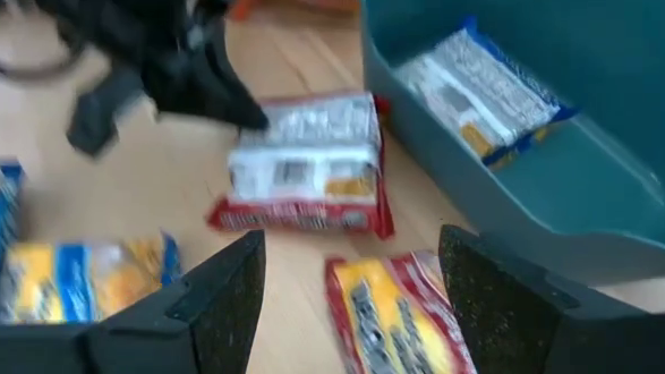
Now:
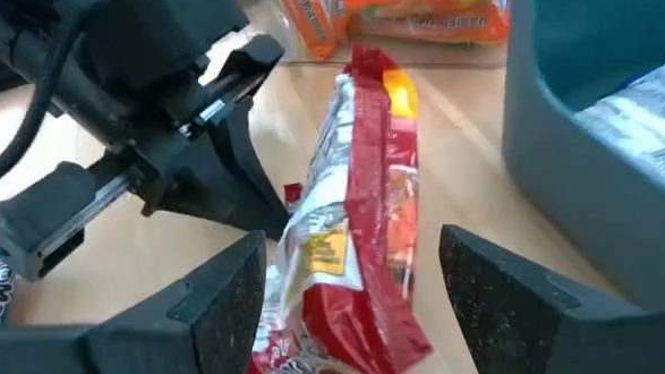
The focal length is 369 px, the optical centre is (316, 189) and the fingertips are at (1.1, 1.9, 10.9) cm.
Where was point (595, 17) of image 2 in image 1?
[413, 3]
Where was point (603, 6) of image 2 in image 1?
out of view
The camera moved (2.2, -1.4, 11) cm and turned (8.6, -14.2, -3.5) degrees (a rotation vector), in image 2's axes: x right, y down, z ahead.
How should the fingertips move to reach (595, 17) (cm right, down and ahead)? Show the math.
Match in image 1: (413, 3)
Lens distortion: small
With the camera's turn undone = (413, 3) rotated by (-8.6, 14.2, 3.5) degrees = (520, 62)
Shift in x = 520 - 595 = -75 px
Pixels from centre = 520 - 316 = 204 px
Depth = (focal length * move right - pixels from centre * move ahead) / shift = (369 * 2.2 - 204 * 11) / (-75) = (811.8 - 2244) / (-75) = -1432.2 / (-75) = 19.1 cm
Right of the camera ~ 14.7 cm
Down from the camera ~ -9.0 cm
Offset = (right, down, depth) - fingertips = (14.7, -9.0, 19.1) - (1.1, 1.9, 10.9) = (13.6, -10.9, 8.2) cm
If I closed now, would that point be between the fingertips? no
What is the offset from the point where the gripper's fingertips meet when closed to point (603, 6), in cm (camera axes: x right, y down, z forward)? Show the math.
Match in image 1: out of view, so can't triangulate
Depth by eye ~ 19.3 cm
Right of the camera ~ 15.2 cm
Down from the camera ~ -9.7 cm
Offset = (right, down, depth) - fingertips = (15.2, -9.7, 19.3) - (1.1, 1.9, 10.9) = (14.1, -11.6, 8.4) cm
If I closed now, would that point be between the fingertips? no
